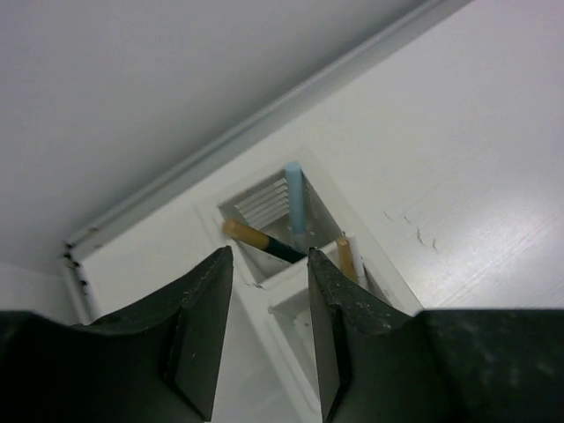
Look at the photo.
Operator: If I widen the canvas only on the side opposite where the tan stick at [345, 256] lies relative to the gripper, do I extend the left or right edge?
A) right B) left
Robot: B)
Operator: Would pushing the tan stick at [345, 256] toward the gripper mean moving it rightward in the camera's view?
A) yes B) no
Robot: B)
